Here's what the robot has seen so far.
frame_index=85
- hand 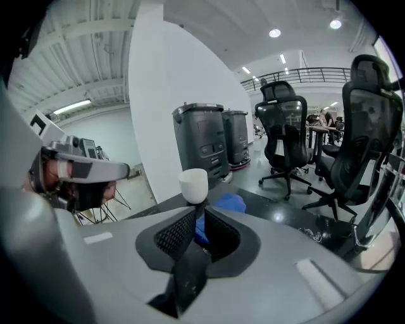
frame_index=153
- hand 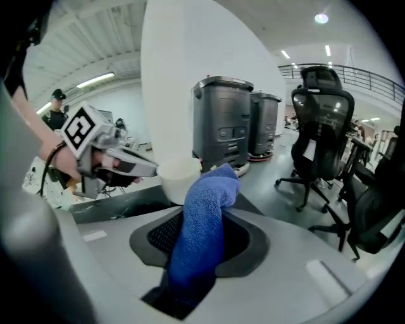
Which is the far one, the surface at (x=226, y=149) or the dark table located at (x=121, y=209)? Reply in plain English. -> Depth comparison of the surface at (x=226, y=149) and the dark table located at (x=121, y=209): the farther is the surface at (x=226, y=149).
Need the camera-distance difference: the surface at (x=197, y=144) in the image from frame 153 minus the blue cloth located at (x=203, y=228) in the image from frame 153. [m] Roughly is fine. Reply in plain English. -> The extra depth of the surface at (x=197, y=144) in the image from frame 153 over the blue cloth located at (x=203, y=228) in the image from frame 153 is 0.9 metres.
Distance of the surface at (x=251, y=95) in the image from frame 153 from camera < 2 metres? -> Yep
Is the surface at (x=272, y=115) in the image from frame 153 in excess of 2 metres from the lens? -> Nope
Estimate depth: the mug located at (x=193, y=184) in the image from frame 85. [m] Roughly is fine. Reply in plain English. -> Along the camera's viewing axis, the mug located at (x=193, y=184) in the image from frame 85 is 0.2 metres out.
